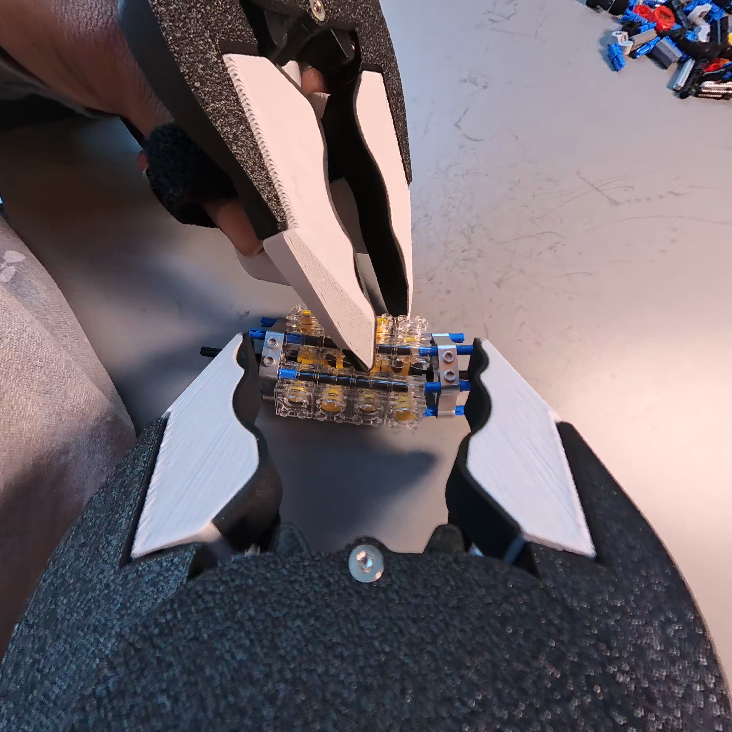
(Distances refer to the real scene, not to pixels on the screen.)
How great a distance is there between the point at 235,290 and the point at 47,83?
94mm

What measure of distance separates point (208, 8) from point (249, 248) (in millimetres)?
60

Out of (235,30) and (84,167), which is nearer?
(235,30)

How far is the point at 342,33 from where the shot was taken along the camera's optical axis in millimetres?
102

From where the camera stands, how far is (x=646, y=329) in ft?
0.541

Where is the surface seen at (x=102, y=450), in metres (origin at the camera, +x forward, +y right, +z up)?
(0.131, -0.112, -0.036)

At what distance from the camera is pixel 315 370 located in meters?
0.132

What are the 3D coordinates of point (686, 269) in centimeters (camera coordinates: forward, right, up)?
(17.2, 17.9, 5.4)

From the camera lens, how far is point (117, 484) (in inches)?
2.70

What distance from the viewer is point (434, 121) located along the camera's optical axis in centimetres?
18.6

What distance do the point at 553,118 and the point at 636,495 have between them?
0.717ft

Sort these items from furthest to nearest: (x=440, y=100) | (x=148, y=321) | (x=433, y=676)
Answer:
(x=440, y=100), (x=148, y=321), (x=433, y=676)

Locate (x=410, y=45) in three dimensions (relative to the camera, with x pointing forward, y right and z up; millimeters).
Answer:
(195, 28, 204)

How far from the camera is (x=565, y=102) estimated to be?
7.50 inches

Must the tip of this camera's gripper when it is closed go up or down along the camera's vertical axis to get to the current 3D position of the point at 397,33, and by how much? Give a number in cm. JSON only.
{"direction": "up", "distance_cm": 19.8}

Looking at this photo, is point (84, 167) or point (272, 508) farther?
point (84, 167)

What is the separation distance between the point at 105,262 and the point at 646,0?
37.4 centimetres

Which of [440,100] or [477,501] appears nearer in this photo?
[477,501]

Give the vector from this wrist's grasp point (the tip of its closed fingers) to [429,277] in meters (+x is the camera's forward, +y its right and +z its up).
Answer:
(0.015, 0.035, 0.034)

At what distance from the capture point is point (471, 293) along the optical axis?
16.7 cm

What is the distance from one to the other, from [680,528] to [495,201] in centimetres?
19.1

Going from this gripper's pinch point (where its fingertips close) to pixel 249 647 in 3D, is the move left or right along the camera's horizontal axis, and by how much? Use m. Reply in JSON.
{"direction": "left", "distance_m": 0.016}

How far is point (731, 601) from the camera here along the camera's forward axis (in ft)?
0.464

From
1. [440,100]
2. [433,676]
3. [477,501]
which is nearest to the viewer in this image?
[433,676]

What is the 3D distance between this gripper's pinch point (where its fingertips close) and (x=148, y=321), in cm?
11.3

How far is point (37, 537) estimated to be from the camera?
106mm

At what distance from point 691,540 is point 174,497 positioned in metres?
0.218
